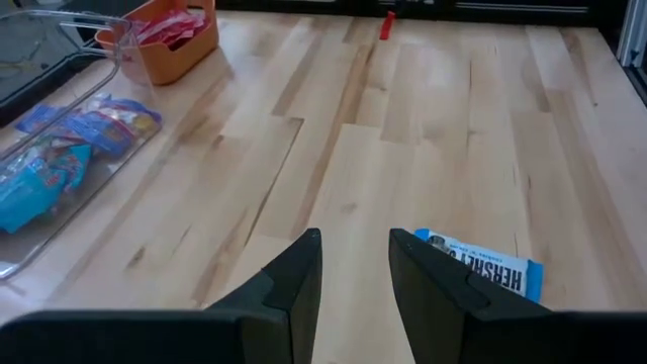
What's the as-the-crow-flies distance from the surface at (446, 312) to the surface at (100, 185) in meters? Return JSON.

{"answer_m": 0.356}

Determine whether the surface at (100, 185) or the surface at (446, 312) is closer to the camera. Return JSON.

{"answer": "surface at (446, 312)"}

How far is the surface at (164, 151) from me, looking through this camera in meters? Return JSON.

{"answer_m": 0.350}

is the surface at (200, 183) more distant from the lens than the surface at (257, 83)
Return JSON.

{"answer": false}

